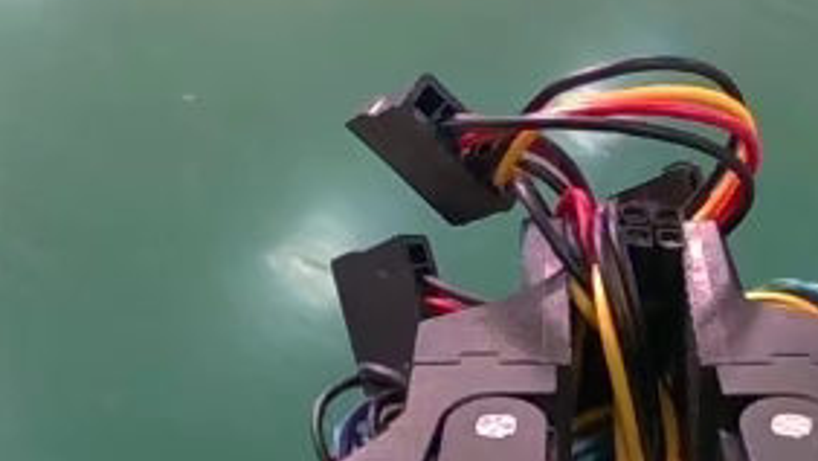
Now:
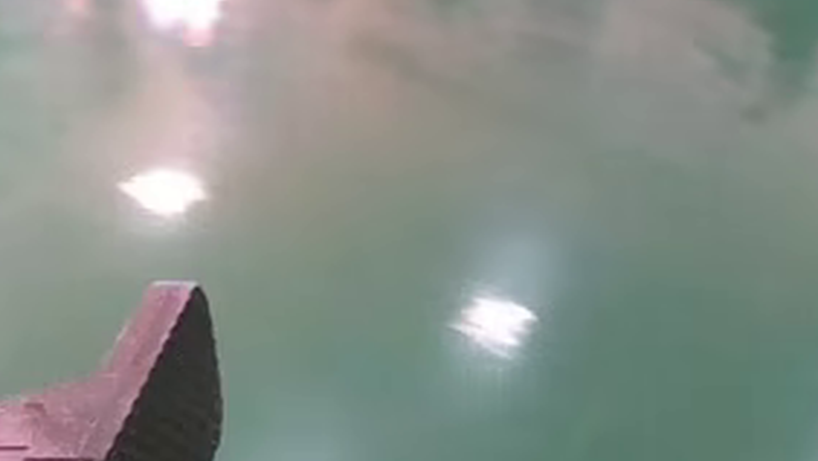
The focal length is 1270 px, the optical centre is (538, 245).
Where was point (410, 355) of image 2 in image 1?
hidden
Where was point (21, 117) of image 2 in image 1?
out of view
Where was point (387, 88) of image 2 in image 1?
out of view
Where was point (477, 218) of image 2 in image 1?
out of view
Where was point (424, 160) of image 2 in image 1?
out of view
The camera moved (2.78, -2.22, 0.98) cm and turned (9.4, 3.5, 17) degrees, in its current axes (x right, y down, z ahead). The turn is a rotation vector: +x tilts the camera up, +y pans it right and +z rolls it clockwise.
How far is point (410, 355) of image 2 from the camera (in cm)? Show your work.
Match in image 1: hidden, so can't triangulate
Depth ≈ 211.5 cm
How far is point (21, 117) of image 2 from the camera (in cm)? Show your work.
Match in image 1: out of view, so can't triangulate
Depth ≈ 252.0 cm
